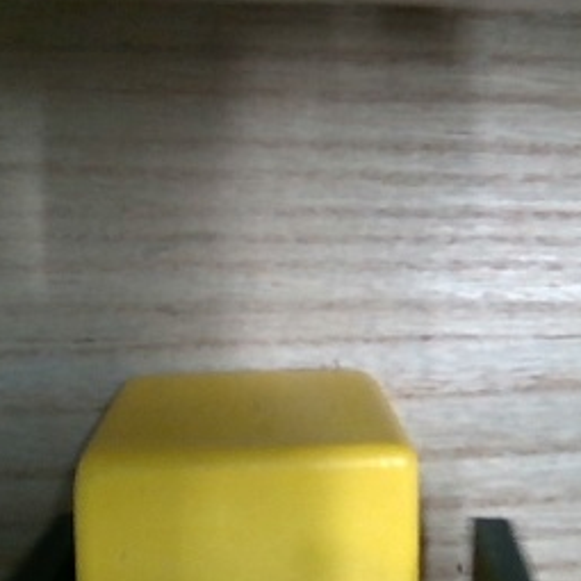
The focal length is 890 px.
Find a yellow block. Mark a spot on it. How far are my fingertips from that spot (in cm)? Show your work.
Where the fingertips would meet: at (291, 559), depth ~ 16.4 cm
Yellow block: at (244, 497), depth ~ 12.9 cm
Ahead = object depth - fingertip depth = 12.9 - 16.4 = -3.5 cm
Right of the fingertips ~ -0.5 cm
Down from the fingertips ~ -2.2 cm
Distance = sqrt(ahead**2 + right**2 + down**2) = sqrt((-3.5)**2 + (-0.5)**2 + (-2.2)**2) = 4.2 cm
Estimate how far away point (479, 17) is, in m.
0.173
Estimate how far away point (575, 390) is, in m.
0.183
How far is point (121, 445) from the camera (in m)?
0.132
